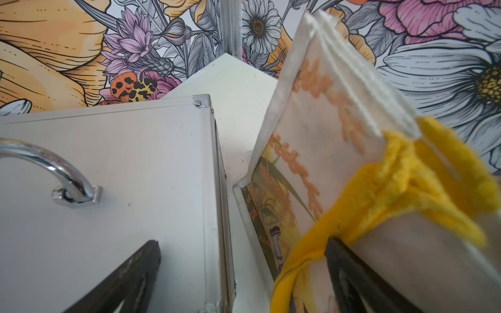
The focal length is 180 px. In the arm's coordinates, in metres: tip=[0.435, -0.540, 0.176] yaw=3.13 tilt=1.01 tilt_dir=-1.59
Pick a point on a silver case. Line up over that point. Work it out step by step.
Silver case: at (121, 162)
Where the gripper would land: (243, 259)
Gap right in the picture ≈ -0.094 m
Gap up in the picture ≈ 0.056 m
Picture right, in the arm's axes = (cos(yaw), sin(yaw)) = (cos(3.13), sin(3.13)) = (-1.000, 0.012)
Picture up, in the arm's axes = (-sin(yaw), cos(yaw)) = (-0.012, -1.000)
Move = gap right * picture right + gap up * picture up = -0.094 * (-1.000, 0.012) + 0.056 * (-0.012, -1.000) = (0.093, -0.057) m
New position = tip + move = (0.435, -0.540) + (0.093, -0.057) = (0.528, -0.597) m
Distance to move = sqrt(0.093^2 + (-0.057)^2) = 0.109 m
Lined up before moving (within 0.02 m)? 0.109 >= 0.02, so no
